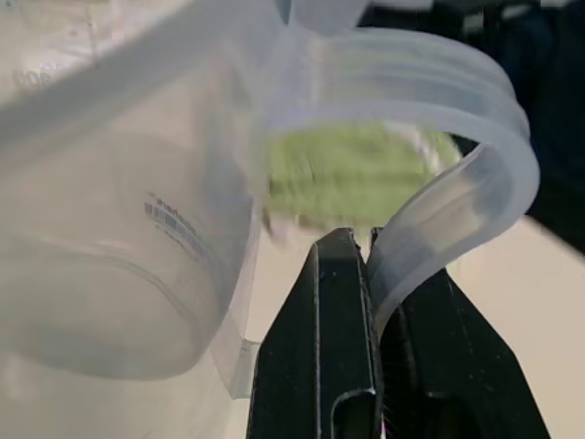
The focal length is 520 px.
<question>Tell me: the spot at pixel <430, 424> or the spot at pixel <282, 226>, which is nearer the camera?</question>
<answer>spot at pixel <430, 424></answer>
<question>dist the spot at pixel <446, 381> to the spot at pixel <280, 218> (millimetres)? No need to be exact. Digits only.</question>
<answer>213</answer>
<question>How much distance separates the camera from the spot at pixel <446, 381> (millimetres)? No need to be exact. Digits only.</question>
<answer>61</answer>
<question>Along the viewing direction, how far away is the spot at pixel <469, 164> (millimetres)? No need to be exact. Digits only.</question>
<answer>74</answer>
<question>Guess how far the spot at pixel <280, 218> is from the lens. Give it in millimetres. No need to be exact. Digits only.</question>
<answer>272</answer>
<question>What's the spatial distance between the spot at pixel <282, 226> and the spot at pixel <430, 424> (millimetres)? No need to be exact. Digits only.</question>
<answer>212</answer>
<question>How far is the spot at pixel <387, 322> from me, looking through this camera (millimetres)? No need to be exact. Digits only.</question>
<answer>70</answer>
